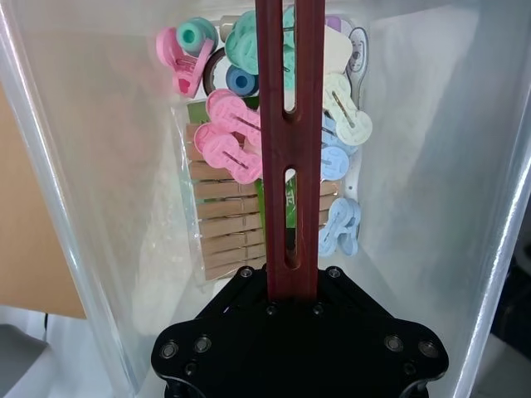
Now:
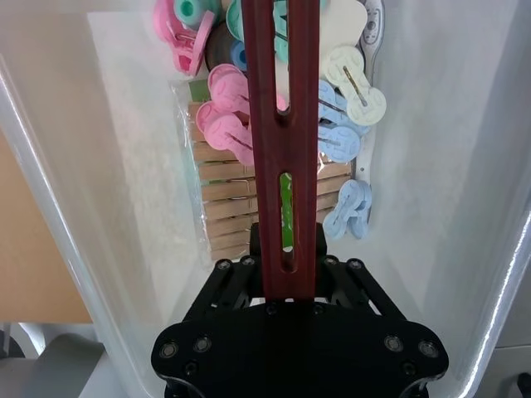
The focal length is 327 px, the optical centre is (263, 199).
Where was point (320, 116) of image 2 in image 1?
hidden
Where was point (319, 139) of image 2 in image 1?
hidden
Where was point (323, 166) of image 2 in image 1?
hidden
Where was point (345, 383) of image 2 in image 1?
on the gripper
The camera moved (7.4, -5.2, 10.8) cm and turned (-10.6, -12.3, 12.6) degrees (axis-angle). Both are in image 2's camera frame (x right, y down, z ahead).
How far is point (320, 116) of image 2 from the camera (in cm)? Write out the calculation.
In image 1: hidden, so can't triangulate
Estimated depth: about 22.2 cm
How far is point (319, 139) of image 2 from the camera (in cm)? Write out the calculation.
In image 1: hidden, so can't triangulate
Estimated depth: about 22.4 cm
